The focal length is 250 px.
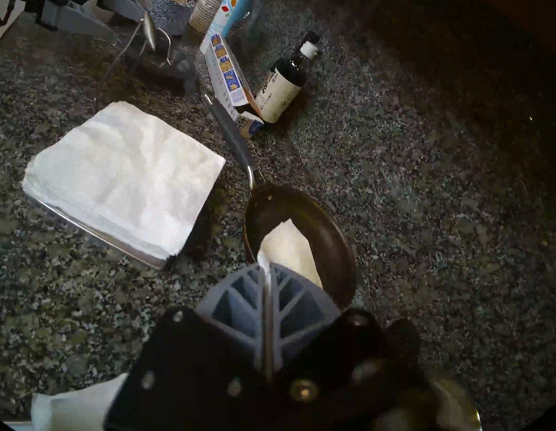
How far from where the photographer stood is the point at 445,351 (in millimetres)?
356

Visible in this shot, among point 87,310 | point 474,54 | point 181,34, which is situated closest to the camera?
point 87,310

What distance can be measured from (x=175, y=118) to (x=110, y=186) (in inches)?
9.07

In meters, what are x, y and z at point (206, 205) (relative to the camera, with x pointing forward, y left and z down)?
(0.352, 0.102, -0.013)

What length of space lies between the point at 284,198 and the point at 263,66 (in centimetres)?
49.4

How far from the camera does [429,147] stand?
1.242 feet

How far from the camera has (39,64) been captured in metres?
0.290

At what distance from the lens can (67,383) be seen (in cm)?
16.1

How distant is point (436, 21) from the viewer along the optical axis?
346 millimetres

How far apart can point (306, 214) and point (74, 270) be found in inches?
13.27

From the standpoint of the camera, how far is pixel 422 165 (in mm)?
387

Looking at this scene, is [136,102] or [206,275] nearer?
[206,275]

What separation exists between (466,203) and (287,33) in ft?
1.984

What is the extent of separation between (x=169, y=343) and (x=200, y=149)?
309mm

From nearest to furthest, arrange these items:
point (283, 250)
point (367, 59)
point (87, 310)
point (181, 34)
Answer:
point (283, 250), point (87, 310), point (367, 59), point (181, 34)

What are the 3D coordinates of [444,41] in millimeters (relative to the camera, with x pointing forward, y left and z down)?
(343, -273, -278)

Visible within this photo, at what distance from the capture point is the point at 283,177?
51.3 cm

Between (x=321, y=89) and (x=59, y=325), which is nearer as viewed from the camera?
(x=59, y=325)

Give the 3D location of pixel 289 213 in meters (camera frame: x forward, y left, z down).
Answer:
(0.426, -0.020, -0.003)

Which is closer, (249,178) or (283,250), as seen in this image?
(283,250)

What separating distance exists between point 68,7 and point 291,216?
1.322 feet

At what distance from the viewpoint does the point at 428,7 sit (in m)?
0.352

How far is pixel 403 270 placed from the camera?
41.2 centimetres
